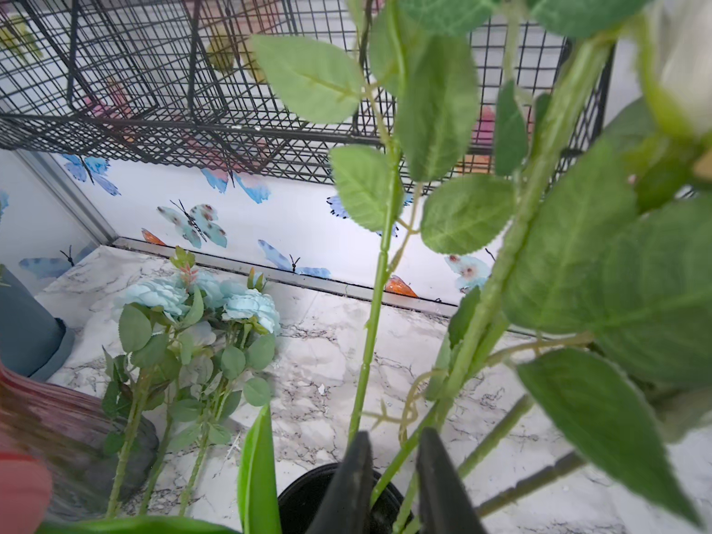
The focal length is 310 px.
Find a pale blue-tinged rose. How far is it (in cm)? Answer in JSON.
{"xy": [248, 305], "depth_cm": 41.6}
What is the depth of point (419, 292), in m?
0.485
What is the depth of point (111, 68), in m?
0.354
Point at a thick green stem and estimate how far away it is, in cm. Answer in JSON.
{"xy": [144, 381], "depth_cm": 34.1}
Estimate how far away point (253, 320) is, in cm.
42.7
